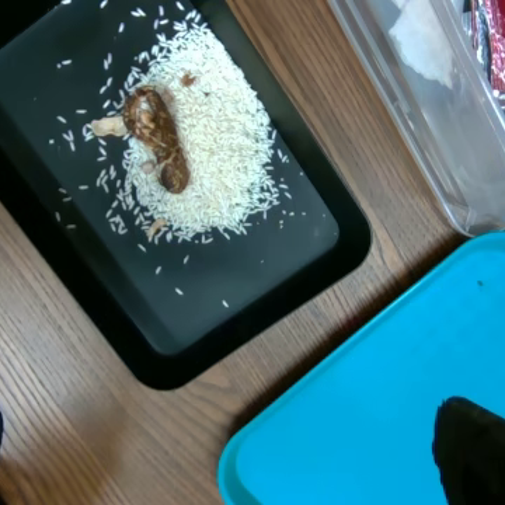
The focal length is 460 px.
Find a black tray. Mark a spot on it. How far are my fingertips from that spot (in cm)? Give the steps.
Where the fingertips would meet: at (216, 415), depth ~ 9.5 cm
Black tray: at (23, 223), depth ~ 32.6 cm
Ahead = object depth - fingertip depth = 32.6 - 9.5 = 23.1 cm
Right of the fingertips ~ -14.1 cm
Down from the fingertips ~ -5.6 cm
Straight-line distance = sqrt(ahead**2 + right**2 + down**2) = sqrt(23.1**2 + (-14.1)**2 + (-5.6)**2) = 27.6 cm
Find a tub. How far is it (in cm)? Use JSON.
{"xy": [500, 197], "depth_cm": 28.0}
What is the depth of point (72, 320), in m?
0.339
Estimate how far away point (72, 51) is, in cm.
30.9
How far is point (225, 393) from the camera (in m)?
0.352
